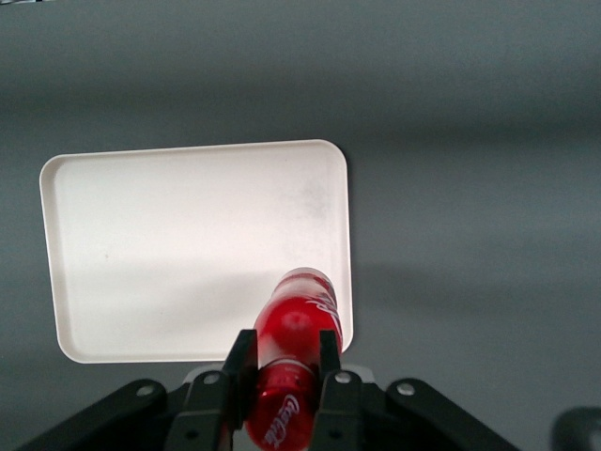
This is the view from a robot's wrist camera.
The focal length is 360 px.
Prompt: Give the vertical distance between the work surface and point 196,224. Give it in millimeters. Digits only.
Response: 0

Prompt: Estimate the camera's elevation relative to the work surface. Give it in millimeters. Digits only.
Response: 442

